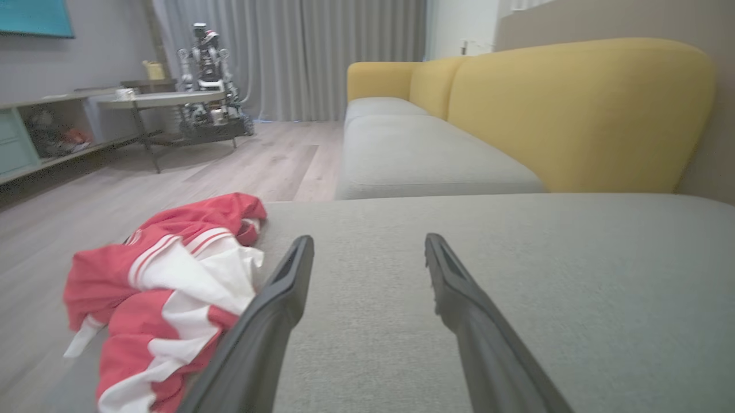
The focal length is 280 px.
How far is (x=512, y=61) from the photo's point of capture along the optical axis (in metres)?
1.00

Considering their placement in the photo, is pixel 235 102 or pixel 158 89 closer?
pixel 158 89

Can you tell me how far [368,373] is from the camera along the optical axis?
0.748 ft

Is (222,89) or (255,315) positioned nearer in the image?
(255,315)

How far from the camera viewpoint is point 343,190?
2.479 ft

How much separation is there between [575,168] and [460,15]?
2.13 meters

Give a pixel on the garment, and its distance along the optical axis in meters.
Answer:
[166,286], 0.239 meters

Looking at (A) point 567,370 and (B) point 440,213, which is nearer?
(A) point 567,370

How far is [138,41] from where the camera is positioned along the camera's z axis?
2.53 meters

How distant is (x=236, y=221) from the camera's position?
0.37 m

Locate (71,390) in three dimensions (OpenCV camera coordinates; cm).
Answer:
(-25.5, 16.7, 22.5)

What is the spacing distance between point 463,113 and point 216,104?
2261 mm

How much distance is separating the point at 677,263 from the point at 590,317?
0.18 metres

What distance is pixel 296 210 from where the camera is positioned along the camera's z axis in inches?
19.51

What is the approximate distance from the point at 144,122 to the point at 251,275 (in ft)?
10.34

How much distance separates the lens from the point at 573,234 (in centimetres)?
39.1

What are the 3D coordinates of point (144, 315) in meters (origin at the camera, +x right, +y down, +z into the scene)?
(-0.185, 0.099, 0.229)

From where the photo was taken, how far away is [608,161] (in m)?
0.66
